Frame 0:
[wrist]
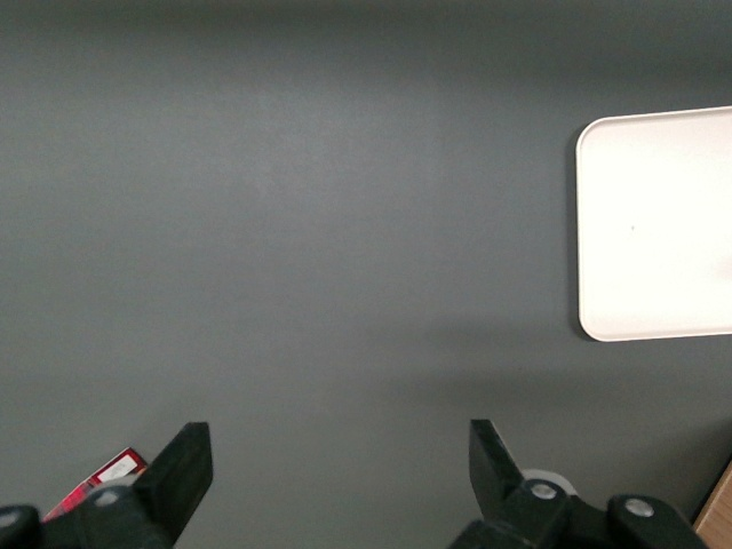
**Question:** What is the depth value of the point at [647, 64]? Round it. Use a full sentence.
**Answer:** From where the picture was taken, the point at [647, 64] is about 50 centimetres away.

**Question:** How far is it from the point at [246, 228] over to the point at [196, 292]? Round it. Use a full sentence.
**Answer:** A straight line from the point at [246, 228] to the point at [196, 292] would be 11 centimetres long.

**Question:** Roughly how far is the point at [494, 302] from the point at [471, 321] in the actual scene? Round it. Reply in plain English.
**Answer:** Straight-line distance, the point at [494, 302] to the point at [471, 321]: 4 centimetres.

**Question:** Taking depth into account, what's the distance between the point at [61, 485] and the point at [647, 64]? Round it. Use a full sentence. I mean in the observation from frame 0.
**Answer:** The vector from the point at [61, 485] to the point at [647, 64] has a length of 93 centimetres.

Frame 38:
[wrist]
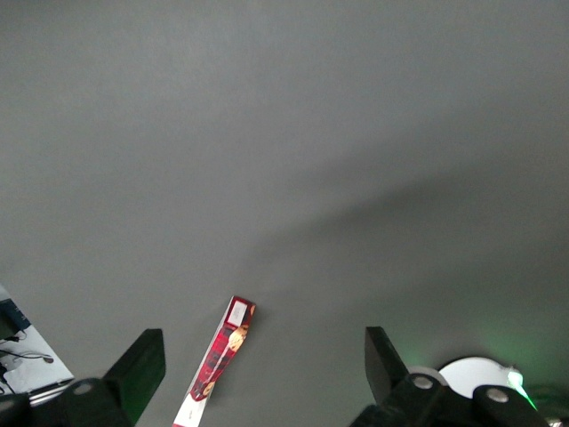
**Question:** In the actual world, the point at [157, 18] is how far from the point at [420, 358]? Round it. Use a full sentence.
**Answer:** As the crow flies, the point at [157, 18] to the point at [420, 358] is 68 centimetres.

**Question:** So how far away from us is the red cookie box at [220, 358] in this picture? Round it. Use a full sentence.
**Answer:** Seen from the camera, the red cookie box at [220, 358] lies at a depth of 52 centimetres.

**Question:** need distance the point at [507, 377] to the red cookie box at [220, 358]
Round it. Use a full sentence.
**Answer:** As the crow flies, the point at [507, 377] to the red cookie box at [220, 358] is 51 centimetres.

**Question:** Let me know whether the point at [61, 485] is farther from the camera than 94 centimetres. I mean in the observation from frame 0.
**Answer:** No.

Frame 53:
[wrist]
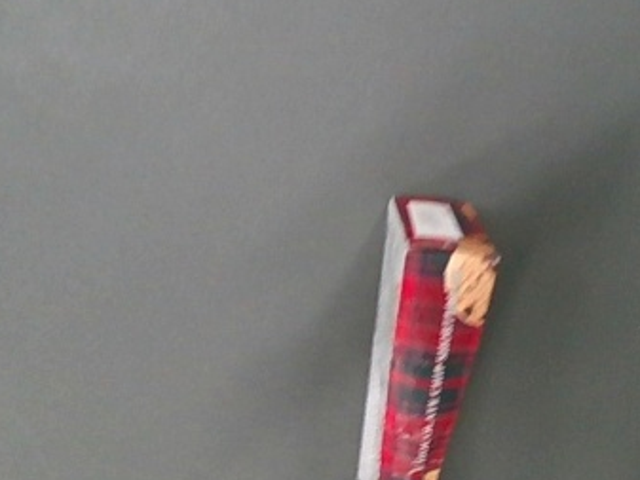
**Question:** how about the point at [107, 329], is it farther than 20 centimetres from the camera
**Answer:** Yes.

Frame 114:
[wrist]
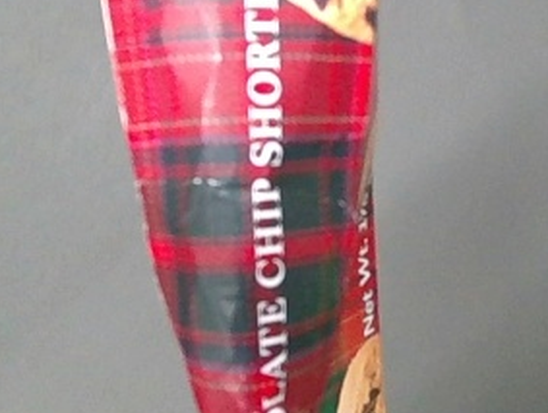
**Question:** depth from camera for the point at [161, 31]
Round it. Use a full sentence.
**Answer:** In camera coordinates, the point at [161, 31] has a depth of 9 centimetres.

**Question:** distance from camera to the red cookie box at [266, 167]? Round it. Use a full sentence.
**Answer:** Looking through the camera, the red cookie box at [266, 167] is about 9 centimetres away.

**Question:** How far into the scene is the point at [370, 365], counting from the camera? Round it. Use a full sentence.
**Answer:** The distance between the lens and the point at [370, 365] is 15 centimetres.

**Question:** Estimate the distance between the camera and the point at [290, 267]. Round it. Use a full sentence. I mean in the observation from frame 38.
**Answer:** The camera sees the point at [290, 267] at a depth of 56 centimetres.

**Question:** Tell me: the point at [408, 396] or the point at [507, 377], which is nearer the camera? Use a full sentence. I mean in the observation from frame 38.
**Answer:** Weighing the point at [408, 396] against the point at [507, 377] for camera distance, the nearer is the point at [408, 396].

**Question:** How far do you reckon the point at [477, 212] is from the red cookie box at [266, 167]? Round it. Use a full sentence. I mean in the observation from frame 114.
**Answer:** Between the point at [477, 212] and the red cookie box at [266, 167], the distance is 45 centimetres.

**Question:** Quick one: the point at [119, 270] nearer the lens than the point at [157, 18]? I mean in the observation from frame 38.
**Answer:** No.

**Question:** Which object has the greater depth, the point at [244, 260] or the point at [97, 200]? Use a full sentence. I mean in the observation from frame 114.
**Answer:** Looking at the point at [244, 260] and the point at [97, 200], the one further back is the point at [97, 200].

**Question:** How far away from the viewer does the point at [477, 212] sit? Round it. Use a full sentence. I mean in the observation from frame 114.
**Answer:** The depth of the point at [477, 212] is 52 centimetres.

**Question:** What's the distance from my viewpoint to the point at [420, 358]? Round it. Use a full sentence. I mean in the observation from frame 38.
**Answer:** Relative to the camera, the point at [420, 358] sits at a depth of 62 centimetres.

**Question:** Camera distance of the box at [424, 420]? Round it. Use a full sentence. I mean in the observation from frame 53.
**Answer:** The distance between the camera and the box at [424, 420] comes out to 32 centimetres.

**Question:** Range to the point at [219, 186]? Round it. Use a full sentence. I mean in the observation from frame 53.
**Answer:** In camera coordinates, the point at [219, 186] has a depth of 38 centimetres.

